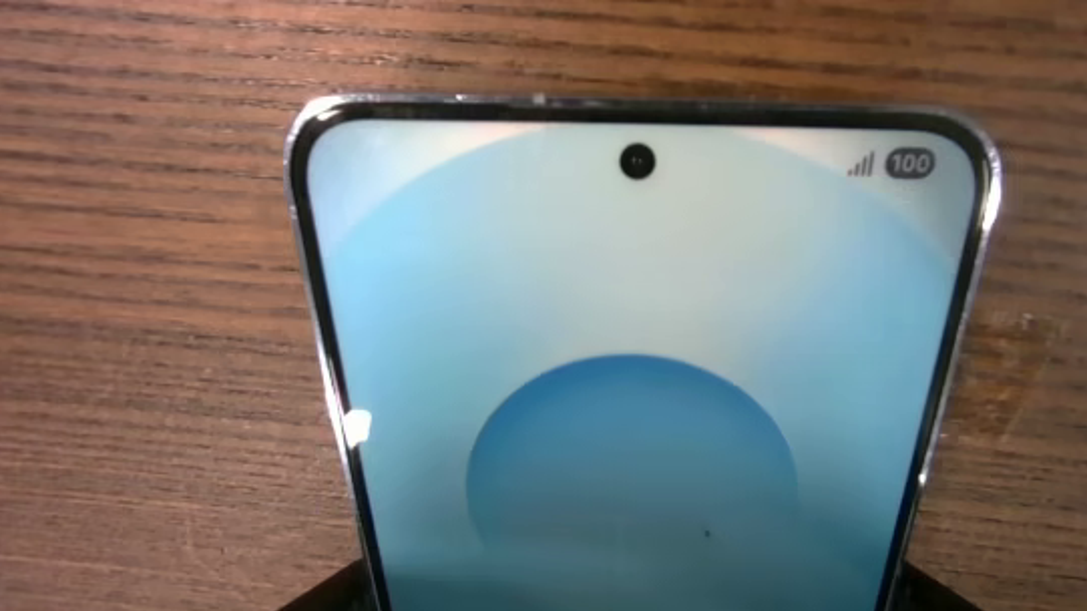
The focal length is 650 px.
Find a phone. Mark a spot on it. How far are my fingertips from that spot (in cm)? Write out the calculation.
Where the fingertips would meet: pixel (631, 594), depth ≈ 9.5 cm
Phone: pixel (639, 290), depth ≈ 7.0 cm
Forward = object depth - fingertip depth = 7.0 - 9.5 = -2.5 cm
Right of the fingertips ≈ 0.1 cm
Down from the fingertips ≈ -4.2 cm
Straight-line distance = √(forward² + right² + down²) = √((-2.5)² + 0.1² + (-4.2)²) = 4.9 cm
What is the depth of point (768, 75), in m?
0.071
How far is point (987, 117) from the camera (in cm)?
7.1
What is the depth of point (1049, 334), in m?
0.080
